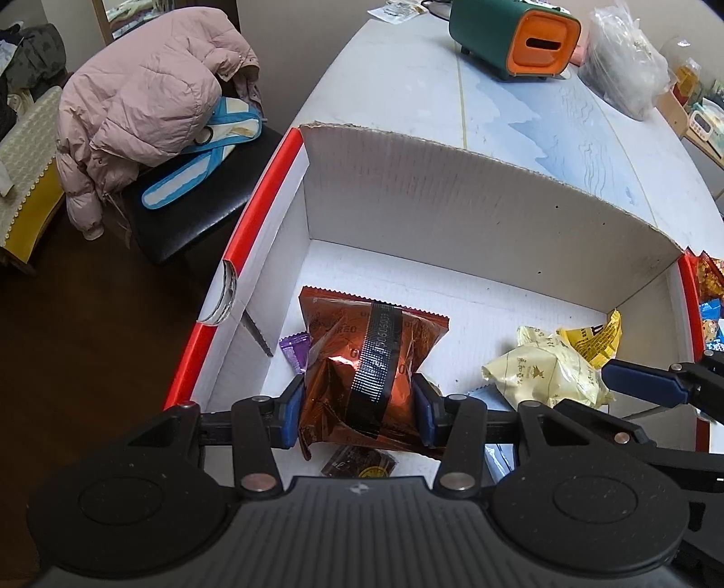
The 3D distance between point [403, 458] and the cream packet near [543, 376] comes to 9.9 centimetres.
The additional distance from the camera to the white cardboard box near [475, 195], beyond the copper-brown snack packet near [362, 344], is 5.6 centimetres.
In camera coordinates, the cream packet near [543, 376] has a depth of 16.4 centimetres.
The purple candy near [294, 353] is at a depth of 21.8 centimetres.
